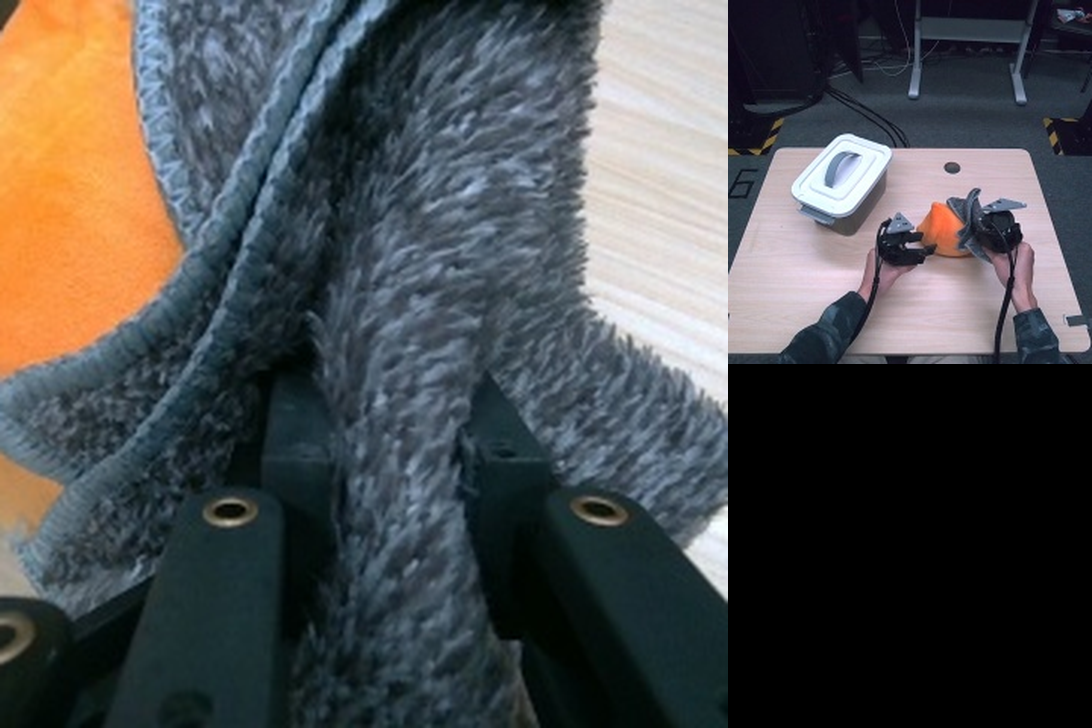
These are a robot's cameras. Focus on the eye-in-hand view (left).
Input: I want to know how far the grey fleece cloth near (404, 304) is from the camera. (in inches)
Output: Around 3.2 in.
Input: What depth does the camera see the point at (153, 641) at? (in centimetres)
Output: About 5.2 cm.
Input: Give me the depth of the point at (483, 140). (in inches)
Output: It's about 3.4 in away.
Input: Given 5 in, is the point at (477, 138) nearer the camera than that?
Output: yes
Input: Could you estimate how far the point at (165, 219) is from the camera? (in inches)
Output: About 3.6 in from the camera.
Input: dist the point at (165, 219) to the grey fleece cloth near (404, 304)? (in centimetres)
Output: They're about 3.7 cm apart.
